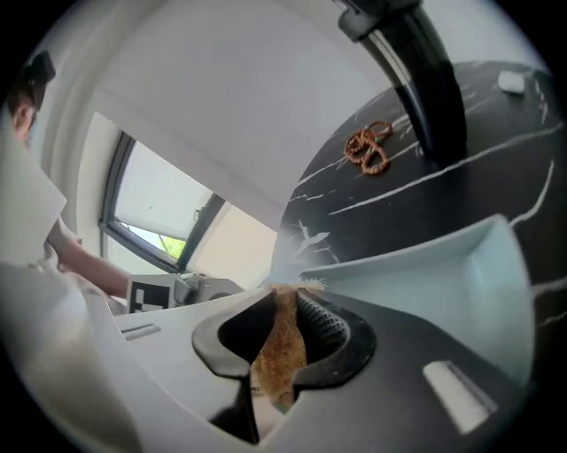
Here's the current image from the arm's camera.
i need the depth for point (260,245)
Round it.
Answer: Roughly 44 inches.
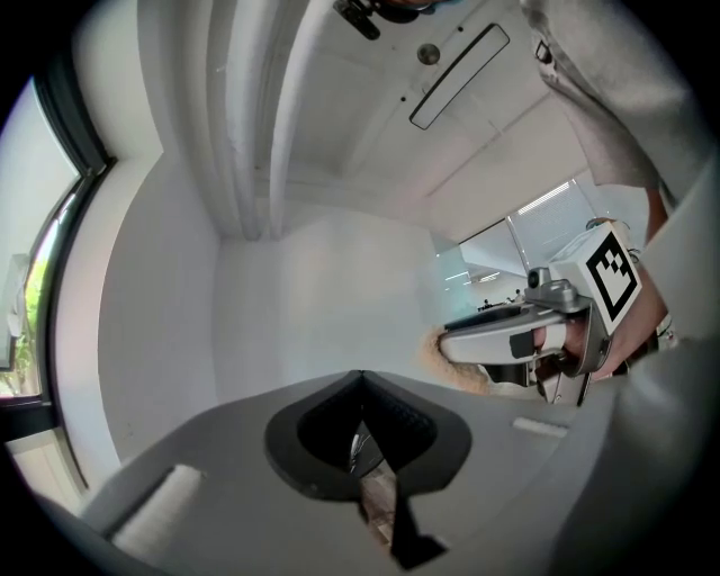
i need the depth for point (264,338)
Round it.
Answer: Roughly 48 inches.
